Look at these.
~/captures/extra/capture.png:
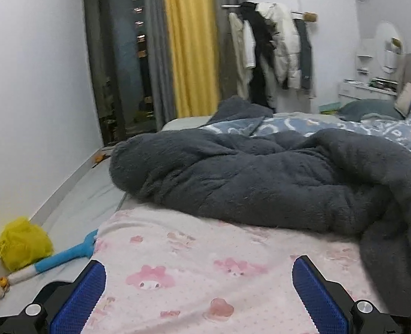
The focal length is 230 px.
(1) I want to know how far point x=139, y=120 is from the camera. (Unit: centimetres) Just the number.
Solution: 254.0
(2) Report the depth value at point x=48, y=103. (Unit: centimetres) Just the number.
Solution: 144.4
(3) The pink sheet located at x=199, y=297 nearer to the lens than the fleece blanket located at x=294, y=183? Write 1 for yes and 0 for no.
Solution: 1
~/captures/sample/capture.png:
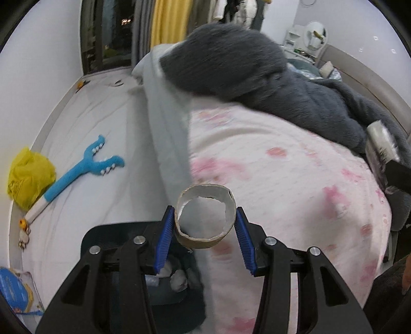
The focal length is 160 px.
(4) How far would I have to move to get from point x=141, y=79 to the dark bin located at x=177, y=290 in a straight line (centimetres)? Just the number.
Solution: 134.2
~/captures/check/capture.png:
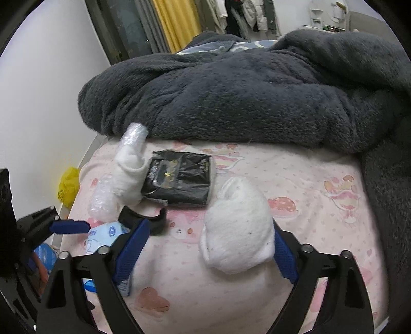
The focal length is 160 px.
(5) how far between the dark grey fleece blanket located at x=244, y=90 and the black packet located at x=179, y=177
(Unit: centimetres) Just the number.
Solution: 12.3
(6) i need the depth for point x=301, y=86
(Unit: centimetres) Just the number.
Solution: 15.0
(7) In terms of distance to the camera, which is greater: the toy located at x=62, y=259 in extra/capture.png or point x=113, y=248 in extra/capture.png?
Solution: toy located at x=62, y=259 in extra/capture.png
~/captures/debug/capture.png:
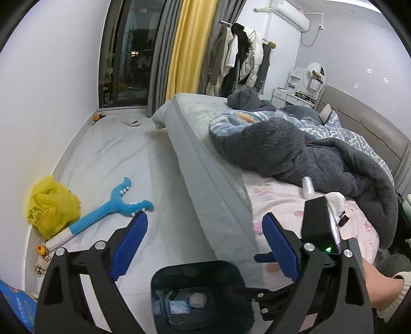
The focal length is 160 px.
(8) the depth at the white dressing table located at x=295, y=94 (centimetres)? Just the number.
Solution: 200.6
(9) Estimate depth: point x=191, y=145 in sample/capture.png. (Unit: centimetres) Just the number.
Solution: 19.7
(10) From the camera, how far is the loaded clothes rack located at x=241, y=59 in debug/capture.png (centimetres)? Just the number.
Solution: 153.4
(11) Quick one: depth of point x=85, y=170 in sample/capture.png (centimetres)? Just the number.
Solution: 59.3
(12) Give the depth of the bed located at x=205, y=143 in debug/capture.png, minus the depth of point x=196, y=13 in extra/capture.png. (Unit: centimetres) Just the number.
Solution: -125.6
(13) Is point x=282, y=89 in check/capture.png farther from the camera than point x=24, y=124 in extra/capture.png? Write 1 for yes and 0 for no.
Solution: 0
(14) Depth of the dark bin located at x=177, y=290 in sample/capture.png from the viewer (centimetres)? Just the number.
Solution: 37.0
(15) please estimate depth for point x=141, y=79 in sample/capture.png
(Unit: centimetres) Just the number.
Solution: 103.8
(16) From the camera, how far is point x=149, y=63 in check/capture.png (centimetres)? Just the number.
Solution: 23.7
